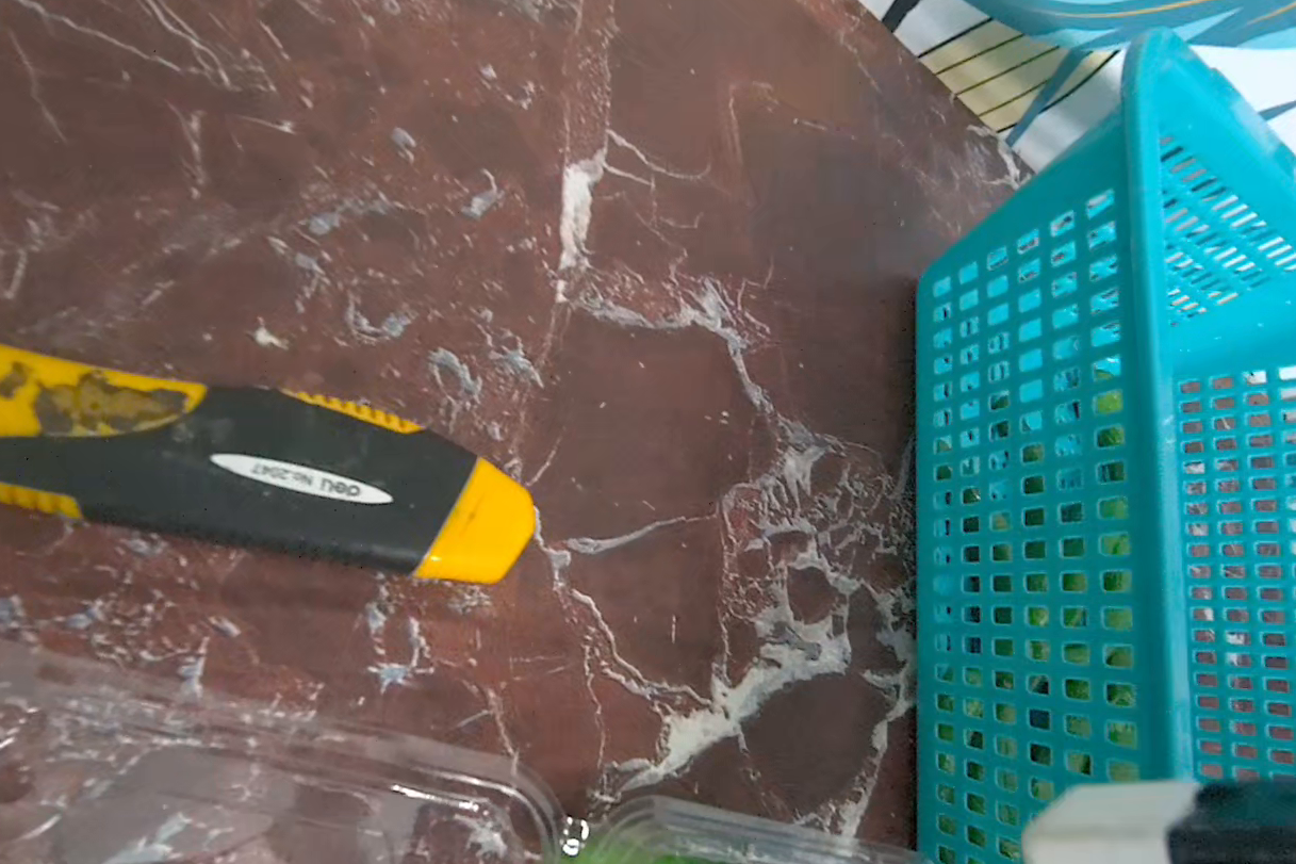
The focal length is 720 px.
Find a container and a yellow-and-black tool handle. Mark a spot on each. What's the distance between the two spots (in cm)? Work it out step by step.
Container: at (91, 818), depth ≈ 15.2 cm
Yellow-and-black tool handle: at (325, 477), depth ≈ 16.3 cm
Difference across the image ≈ 8.2 cm
Depth difference = 16.3 - 15.2 = 1.1 cm
Distance = √(difference across the image² + depth difference²) = √(8.2² + 1.1²) = 8.3 cm
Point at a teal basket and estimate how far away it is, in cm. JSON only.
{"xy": [1169, 597], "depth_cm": 20.4}
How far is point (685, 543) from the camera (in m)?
0.243
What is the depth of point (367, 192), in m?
0.196
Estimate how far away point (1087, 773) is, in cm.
22.4
